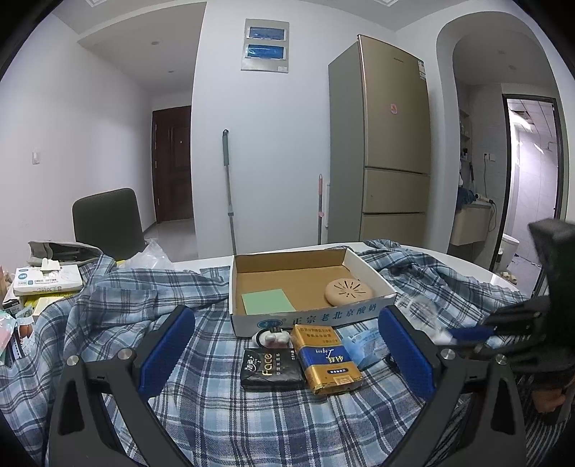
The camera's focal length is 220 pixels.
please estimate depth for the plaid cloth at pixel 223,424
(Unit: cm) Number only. 14.5
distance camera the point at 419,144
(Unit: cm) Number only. 107.0
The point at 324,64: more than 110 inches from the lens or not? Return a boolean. false
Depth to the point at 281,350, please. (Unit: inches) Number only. 8.7
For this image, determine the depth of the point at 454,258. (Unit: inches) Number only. 20.6
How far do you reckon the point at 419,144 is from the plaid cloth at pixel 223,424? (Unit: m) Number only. 1.474
